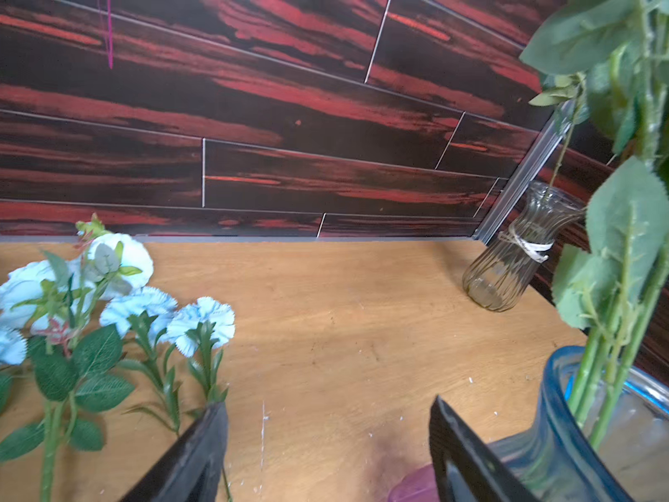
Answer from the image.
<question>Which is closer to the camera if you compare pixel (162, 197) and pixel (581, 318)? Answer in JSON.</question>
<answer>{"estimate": "pixel (581, 318)"}</answer>
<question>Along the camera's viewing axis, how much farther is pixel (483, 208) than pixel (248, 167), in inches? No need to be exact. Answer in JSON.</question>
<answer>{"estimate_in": 13}</answer>
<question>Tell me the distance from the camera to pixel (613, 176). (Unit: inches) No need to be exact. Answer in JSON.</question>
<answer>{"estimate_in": 6}</answer>
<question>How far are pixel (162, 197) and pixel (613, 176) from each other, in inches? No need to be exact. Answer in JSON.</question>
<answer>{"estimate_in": 19}</answer>
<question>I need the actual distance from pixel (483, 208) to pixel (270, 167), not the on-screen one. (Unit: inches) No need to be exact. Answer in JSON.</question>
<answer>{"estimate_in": 23}</answer>
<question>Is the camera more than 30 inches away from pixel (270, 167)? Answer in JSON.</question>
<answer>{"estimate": false}</answer>
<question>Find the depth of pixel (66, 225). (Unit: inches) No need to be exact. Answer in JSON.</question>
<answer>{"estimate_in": 15}</answer>
